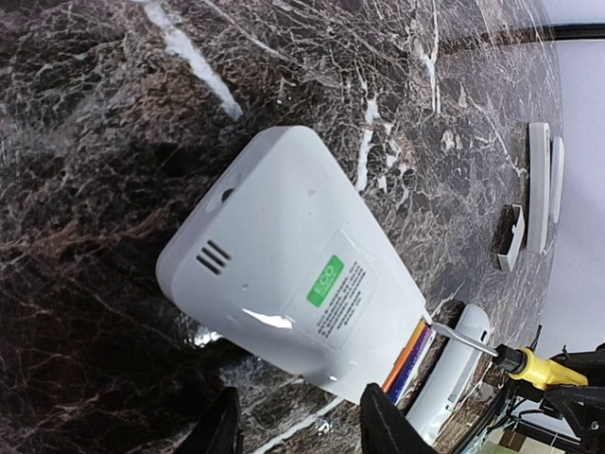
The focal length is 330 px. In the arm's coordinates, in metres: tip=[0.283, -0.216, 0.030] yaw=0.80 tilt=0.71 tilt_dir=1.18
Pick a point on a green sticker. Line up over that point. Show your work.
Green sticker: pixel (333, 270)
Spot straight below the gripper: (269, 375)
Error right in the picture: about 0.010 m
Error up in the picture: about 0.041 m
Picture right, in the arm's axes = (cos(yaw), sin(yaw)) = (cos(0.80), sin(0.80)) = (0.697, 0.717)
Picture up, in the arm's axes = (-sin(yaw), cos(yaw)) = (-0.717, 0.697)
Move = error right * picture right + error up * picture up = 0.010 * (0.697, 0.717) + 0.041 * (-0.717, 0.697) = (-0.022, 0.036) m
Goal = tip + move = (0.283, -0.216) + (-0.022, 0.036) = (0.261, -0.180) m
Distance to move = sqrt((-0.022)^2 + 0.036^2) = 0.042 m
Lined up before the move (within 0.02 m)? 0.042 >= 0.02, so no
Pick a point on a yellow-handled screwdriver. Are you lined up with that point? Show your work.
Yellow-handled screwdriver: pixel (544, 374)
Spot straight below the gripper: (269, 375)
Error right in the picture: about 0.137 m
Error up in the picture: about -0.042 m
Picture right, in the arm's axes = (cos(yaw), sin(yaw)) = (cos(0.80), sin(0.80)) = (0.697, 0.717)
Picture up, in the arm's axes = (-sin(yaw), cos(yaw)) = (-0.717, 0.697)
Move = error right * picture right + error up * picture up = 0.137 * (0.697, 0.717) + (-0.042) * (-0.717, 0.697) = (0.126, 0.069) m
Goal = tip + move = (0.283, -0.216) + (0.126, 0.069) = (0.409, -0.147) m
Distance to move = sqrt(0.126^2 + 0.069^2) = 0.144 m
Lined up (within 0.02 m)? 0.144 >= 0.02, so no
